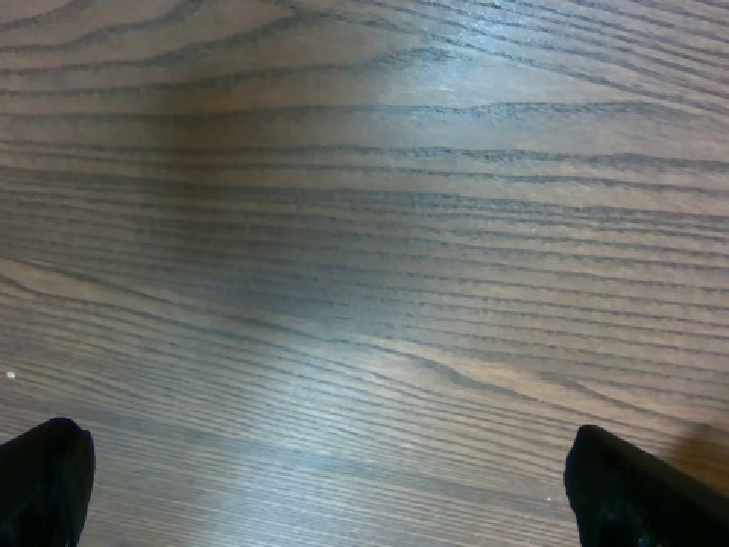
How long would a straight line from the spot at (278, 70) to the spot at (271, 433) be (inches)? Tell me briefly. Measured in 3D, the distance from the spot at (278, 70) to the spot at (271, 433) is 6.5 in.
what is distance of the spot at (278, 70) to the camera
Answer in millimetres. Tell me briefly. The estimated depth of the spot at (278, 70) from the camera is 179 mm.
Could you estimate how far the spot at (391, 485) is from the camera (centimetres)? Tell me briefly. In camera coordinates, the spot at (391, 485) has a depth of 25.6 cm.
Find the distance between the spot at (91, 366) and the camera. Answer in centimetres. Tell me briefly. Along the camera's viewing axis, the spot at (91, 366) is 22.2 cm out.
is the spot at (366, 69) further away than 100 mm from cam yep
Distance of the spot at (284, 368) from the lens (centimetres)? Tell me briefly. Measured from the camera, the spot at (284, 368) is 22.6 cm away.
